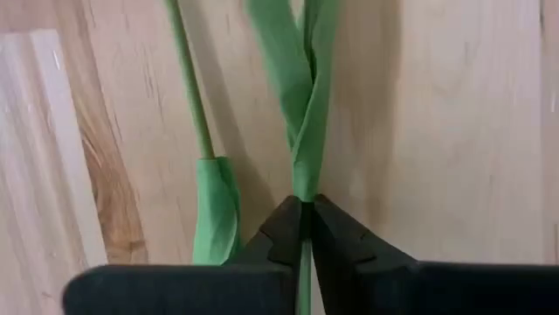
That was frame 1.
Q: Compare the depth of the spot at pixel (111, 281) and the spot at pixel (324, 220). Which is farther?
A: The spot at pixel (324, 220) is deeper.
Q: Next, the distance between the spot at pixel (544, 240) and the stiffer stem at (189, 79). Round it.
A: About 0.16 m.
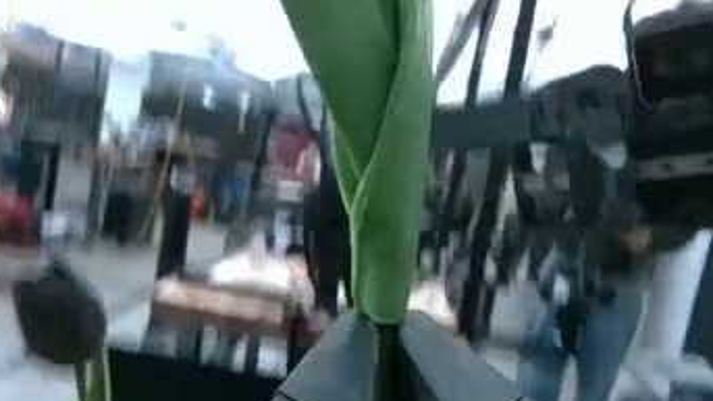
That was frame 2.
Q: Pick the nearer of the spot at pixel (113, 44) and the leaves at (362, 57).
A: Should be the leaves at (362, 57).
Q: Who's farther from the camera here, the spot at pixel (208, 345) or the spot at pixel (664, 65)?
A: The spot at pixel (208, 345) is the farther one.
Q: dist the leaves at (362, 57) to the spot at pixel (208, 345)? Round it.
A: Around 1.55 m, point to point.
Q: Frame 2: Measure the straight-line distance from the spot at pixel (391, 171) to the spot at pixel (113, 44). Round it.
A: About 5.29 m apart.
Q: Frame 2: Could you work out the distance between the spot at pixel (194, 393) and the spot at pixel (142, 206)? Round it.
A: Around 3.75 m, point to point.
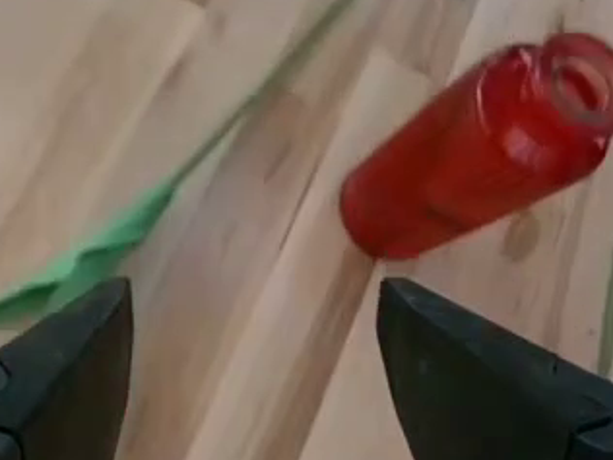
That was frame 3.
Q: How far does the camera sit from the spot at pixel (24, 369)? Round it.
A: That's 0.07 m.
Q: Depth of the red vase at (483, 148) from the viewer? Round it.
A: That's 0.22 m.
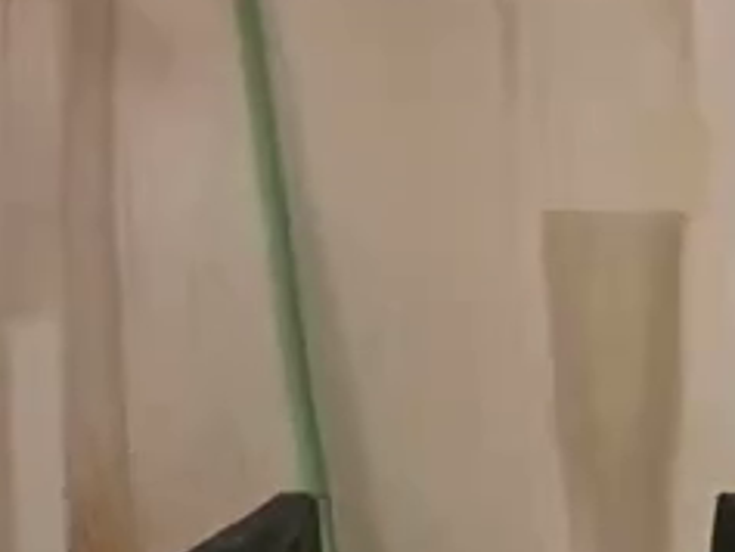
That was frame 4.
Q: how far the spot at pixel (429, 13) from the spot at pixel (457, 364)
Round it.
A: roughly 0.07 m
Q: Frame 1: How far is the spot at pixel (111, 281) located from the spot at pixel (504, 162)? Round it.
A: Estimated: 0.14 m.
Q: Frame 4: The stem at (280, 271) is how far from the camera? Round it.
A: The camera is 0.20 m from the stem at (280, 271).
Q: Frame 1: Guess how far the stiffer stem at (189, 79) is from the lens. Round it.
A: The camera is 0.10 m from the stiffer stem at (189, 79).
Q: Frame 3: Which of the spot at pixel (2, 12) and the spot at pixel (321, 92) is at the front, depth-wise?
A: The spot at pixel (2, 12) is nearer.
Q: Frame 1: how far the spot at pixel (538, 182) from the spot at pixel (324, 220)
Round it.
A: Just about 0.10 m.
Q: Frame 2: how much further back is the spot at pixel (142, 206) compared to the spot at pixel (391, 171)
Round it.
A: 4.88 m.
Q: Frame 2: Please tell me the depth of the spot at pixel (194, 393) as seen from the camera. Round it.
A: I'd say 1.47 m.
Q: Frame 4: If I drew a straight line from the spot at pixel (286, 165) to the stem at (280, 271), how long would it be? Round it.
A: It's about 0.02 m.
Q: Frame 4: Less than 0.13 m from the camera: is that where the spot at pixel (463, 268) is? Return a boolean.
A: False
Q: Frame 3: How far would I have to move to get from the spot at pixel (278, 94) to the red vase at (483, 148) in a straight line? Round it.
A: Roughly 0.13 m in a straight line.
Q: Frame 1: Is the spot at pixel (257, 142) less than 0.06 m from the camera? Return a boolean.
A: False
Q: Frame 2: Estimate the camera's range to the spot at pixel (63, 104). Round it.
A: About 4.90 m from the camera.
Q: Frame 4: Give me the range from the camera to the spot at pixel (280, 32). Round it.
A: Roughly 0.21 m.
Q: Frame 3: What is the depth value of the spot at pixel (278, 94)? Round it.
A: 0.32 m or so.
